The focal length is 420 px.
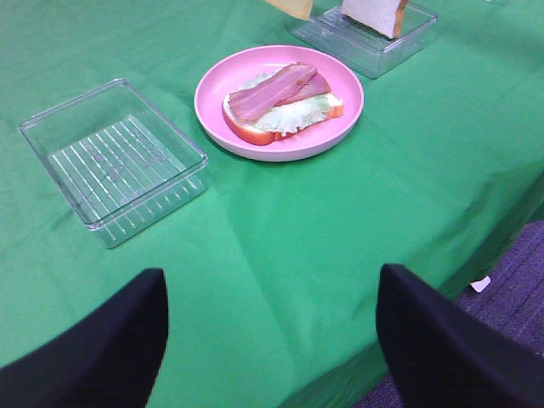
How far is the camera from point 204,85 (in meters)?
0.54

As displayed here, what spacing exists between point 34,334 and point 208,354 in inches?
6.07

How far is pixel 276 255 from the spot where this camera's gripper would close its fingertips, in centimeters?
29.1

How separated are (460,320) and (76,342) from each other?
0.247 ft

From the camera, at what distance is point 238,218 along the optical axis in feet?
1.44

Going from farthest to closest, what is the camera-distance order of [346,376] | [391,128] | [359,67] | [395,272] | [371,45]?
[371,45], [359,67], [391,128], [346,376], [395,272]

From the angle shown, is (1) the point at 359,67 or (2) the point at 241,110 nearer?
(2) the point at 241,110

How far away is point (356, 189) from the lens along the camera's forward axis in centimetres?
46.0

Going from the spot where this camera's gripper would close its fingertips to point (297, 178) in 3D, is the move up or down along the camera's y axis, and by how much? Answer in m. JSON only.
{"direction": "up", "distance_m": 0.039}

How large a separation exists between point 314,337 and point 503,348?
0.30 metres

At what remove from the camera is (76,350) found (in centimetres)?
7.7

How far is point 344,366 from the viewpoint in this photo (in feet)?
1.20

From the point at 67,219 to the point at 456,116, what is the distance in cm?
47.3

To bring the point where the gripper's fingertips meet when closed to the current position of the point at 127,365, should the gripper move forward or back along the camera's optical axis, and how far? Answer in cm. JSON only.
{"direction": "back", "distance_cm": 3.0}

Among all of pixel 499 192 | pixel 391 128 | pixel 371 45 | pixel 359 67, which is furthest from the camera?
pixel 371 45

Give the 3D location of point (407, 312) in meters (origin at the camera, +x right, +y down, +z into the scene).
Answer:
(0.032, 0.030, 0.098)

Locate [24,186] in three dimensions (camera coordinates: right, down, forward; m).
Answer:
(-0.277, 0.001, 0.477)

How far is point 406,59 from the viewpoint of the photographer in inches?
24.12

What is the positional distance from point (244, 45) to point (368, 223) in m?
0.37

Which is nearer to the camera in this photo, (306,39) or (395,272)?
(395,272)

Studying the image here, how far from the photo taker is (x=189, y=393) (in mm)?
332

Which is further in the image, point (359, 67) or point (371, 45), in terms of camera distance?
point (371, 45)

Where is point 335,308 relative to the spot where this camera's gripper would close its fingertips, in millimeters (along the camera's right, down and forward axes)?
(58, 78, 253)

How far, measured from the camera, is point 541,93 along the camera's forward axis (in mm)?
557

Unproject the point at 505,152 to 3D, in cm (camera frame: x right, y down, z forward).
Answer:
(27.2, -3.8, 49.1)

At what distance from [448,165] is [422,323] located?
0.43 m

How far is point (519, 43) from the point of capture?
63.3 centimetres
